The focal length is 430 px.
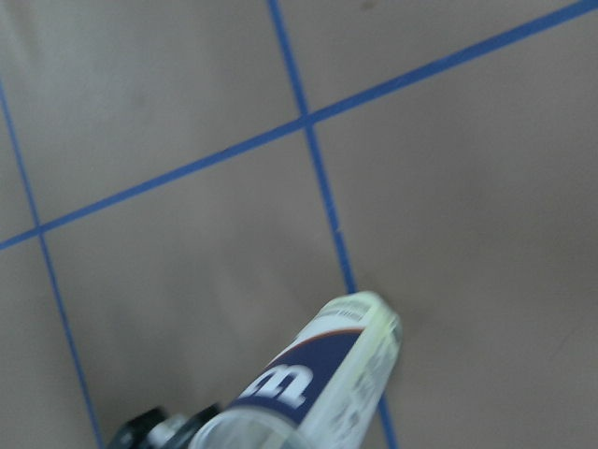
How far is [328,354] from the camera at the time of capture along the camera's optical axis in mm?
272

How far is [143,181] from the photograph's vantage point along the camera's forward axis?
484mm

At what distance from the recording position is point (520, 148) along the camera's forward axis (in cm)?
33.1

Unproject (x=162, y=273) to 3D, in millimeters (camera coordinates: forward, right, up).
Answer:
(491, -156, -58)

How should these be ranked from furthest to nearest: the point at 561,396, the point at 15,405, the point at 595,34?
the point at 15,405, the point at 561,396, the point at 595,34

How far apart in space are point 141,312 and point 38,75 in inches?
12.57

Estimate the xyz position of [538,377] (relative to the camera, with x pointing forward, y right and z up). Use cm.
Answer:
(34.5, 19.2, -12.4)

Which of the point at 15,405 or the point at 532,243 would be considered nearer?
the point at 532,243

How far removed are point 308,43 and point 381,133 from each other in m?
0.11

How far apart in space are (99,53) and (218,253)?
0.870 feet

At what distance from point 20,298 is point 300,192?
0.46 meters

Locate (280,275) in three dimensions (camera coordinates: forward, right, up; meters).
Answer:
(0.429, -0.018, -0.052)

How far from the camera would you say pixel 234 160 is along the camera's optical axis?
1.422 ft

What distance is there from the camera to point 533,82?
322 mm

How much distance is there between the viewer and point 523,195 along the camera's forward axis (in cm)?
33.4

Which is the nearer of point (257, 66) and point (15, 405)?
point (257, 66)

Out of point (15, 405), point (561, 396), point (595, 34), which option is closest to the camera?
point (595, 34)

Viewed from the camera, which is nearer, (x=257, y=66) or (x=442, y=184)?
(x=442, y=184)

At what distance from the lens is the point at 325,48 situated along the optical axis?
38.2 centimetres

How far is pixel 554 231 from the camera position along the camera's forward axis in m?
0.33

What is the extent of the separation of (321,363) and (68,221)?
1.380ft

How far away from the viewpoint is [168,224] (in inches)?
18.81

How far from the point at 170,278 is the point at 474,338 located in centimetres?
31.9
